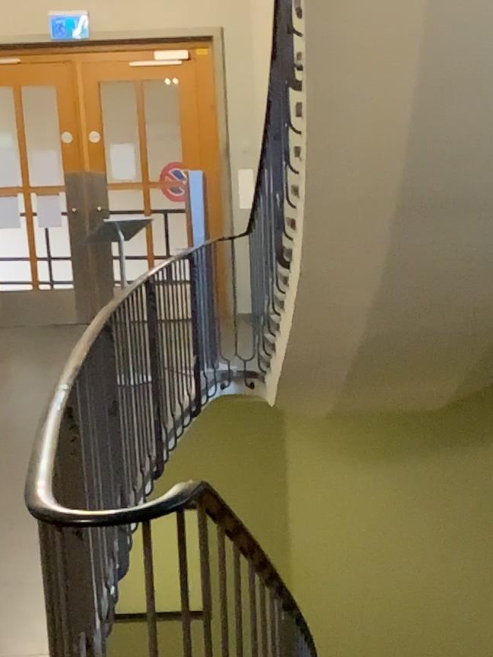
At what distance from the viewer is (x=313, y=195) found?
4.90 meters

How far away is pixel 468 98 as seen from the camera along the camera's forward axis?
14.3 ft

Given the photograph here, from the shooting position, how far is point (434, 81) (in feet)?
13.9

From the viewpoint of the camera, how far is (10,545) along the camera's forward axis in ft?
15.0
